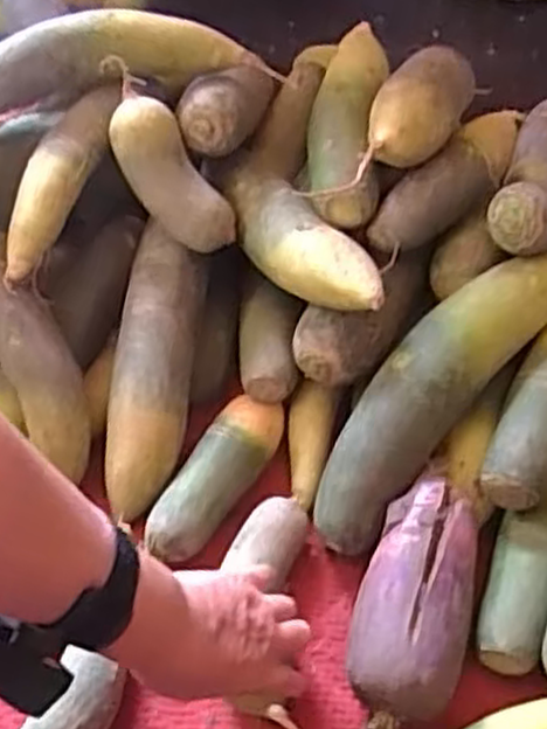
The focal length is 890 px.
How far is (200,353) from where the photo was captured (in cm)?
75.2

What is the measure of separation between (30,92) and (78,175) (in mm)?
76

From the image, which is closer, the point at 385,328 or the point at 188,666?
the point at 188,666

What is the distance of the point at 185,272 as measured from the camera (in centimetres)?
70.4

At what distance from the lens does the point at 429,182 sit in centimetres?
66.6

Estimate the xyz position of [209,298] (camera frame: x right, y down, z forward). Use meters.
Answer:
(-0.053, -0.055, 0.746)

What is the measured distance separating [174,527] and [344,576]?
13.6cm

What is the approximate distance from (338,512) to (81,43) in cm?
39.2

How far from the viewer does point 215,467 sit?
663 mm

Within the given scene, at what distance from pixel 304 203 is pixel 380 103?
3.58 inches

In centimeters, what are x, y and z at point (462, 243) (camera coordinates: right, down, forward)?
(14.5, -9.3, 68.6)

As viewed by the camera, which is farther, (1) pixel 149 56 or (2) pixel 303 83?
(2) pixel 303 83

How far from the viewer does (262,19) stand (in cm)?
102.3

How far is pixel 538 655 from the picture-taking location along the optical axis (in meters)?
0.57

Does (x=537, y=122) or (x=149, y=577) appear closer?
(x=149, y=577)

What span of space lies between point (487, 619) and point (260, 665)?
160mm

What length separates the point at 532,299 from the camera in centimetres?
62.5

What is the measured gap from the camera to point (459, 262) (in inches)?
26.90

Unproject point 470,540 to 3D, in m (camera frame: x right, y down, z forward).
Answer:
(0.137, 0.123, 0.616)

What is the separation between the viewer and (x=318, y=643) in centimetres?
63.5

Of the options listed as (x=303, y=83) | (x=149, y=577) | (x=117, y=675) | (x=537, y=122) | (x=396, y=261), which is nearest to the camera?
(x=149, y=577)

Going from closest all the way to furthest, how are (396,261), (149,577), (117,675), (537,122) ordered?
(149,577) → (117,675) → (396,261) → (537,122)

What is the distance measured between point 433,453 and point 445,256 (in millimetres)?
153
